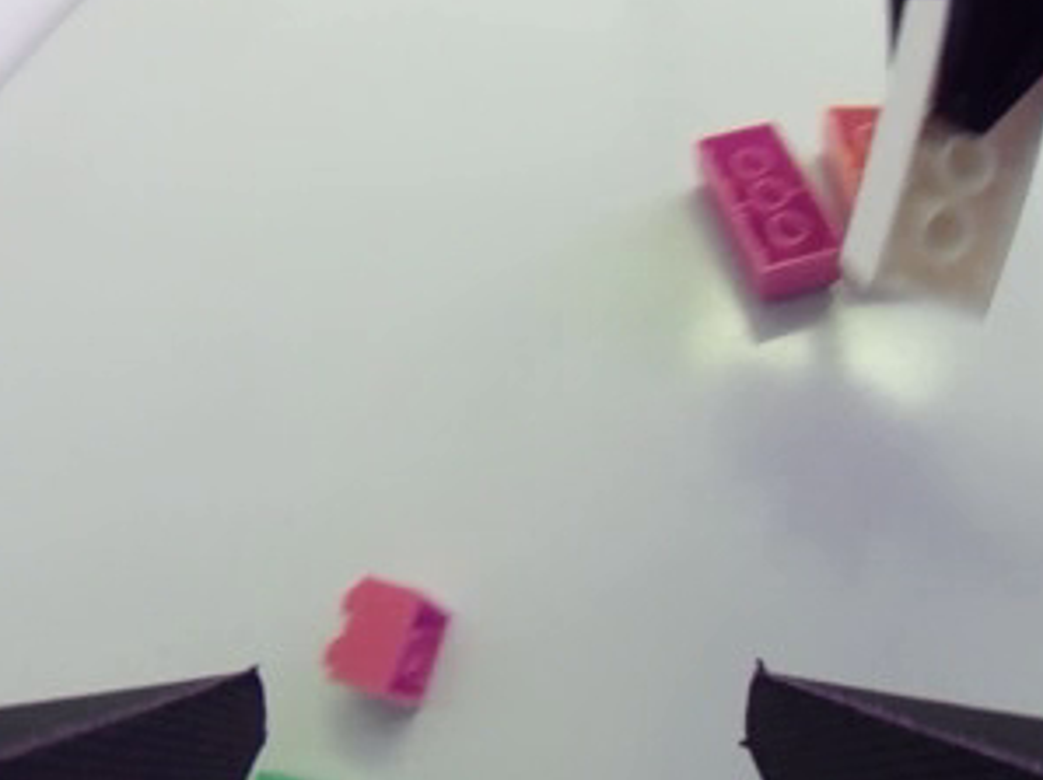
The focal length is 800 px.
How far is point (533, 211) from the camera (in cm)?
29.0
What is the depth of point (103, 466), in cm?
29.5
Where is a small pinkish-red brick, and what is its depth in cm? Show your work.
Position in the image: (390, 645)
Edge pixels: (366, 695), (408, 584)
Apparent size = sqrt((408 - 366)**2 + (695 - 584)**2) = 119 px
Physical size ~ 3.3 cm
Distance from the camera = focal length * physical size / apparent size = 800 * 3.3 / 119 = 22.2 cm
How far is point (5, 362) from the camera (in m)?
0.335
